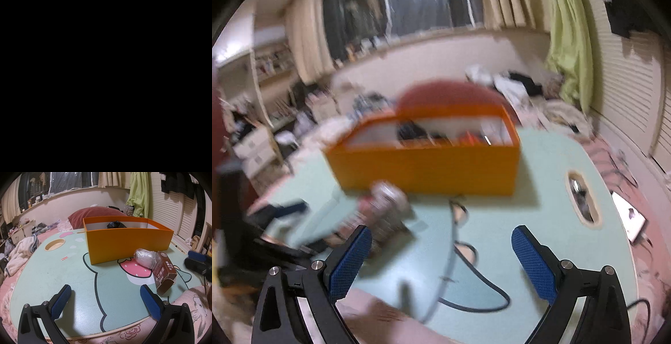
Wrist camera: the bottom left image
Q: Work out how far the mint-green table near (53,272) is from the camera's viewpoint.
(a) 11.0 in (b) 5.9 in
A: b
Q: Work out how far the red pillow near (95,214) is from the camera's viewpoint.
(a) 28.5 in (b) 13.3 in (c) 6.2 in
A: b
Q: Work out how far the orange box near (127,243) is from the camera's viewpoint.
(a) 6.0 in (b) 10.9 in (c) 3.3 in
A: a
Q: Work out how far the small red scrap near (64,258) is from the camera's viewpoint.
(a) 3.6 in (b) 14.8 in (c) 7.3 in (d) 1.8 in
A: c
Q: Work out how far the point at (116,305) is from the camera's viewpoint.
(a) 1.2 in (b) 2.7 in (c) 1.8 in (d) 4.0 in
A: d
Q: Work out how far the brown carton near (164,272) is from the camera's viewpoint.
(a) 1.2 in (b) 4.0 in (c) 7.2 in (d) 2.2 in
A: b
